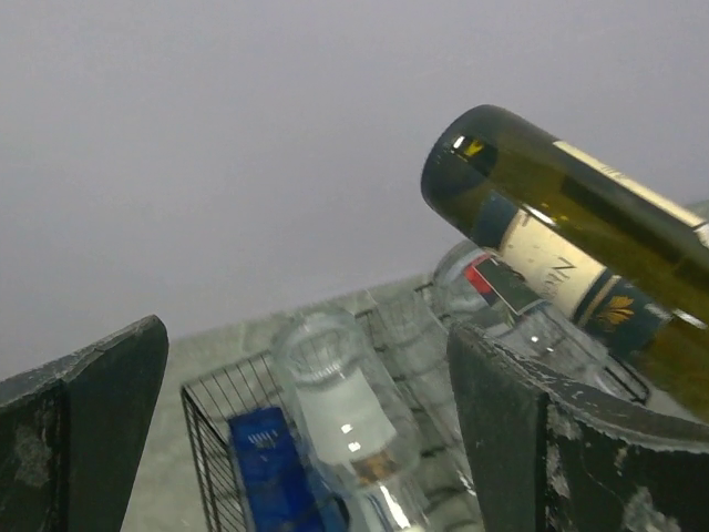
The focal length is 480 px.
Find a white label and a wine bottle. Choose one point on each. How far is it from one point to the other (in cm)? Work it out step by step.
White label: pixel (677, 211), depth ≈ 21.5 cm
Wine bottle: pixel (667, 288), depth ≈ 20.2 cm
Difference in the image plane ≈ 3.8 cm
Depth difference = 21.5 - 20.2 = 1.3 cm
Straight-line distance = sqrt(difference in the image plane^2 + depth difference^2) = sqrt(3.8^2 + 1.3^2) = 4.0 cm
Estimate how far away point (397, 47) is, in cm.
50.8
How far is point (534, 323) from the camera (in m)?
0.399
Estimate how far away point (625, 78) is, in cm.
58.1
